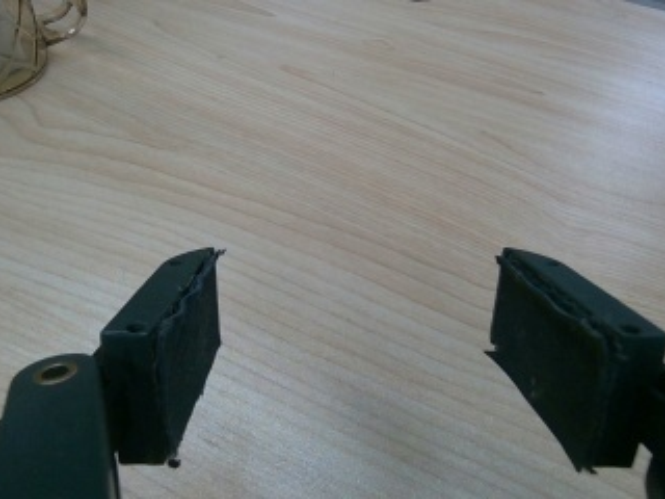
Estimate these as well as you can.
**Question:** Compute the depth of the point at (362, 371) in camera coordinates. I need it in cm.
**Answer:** ~14.8 cm

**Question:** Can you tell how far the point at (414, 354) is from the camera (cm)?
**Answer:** ~15.4 cm

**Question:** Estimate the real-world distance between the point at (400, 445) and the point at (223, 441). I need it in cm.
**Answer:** ~5.2 cm

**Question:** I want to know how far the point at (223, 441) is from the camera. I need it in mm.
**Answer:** ~129 mm

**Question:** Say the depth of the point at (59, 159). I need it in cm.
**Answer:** ~19.3 cm

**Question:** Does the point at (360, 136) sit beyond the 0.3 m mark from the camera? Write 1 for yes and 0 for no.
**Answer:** 0

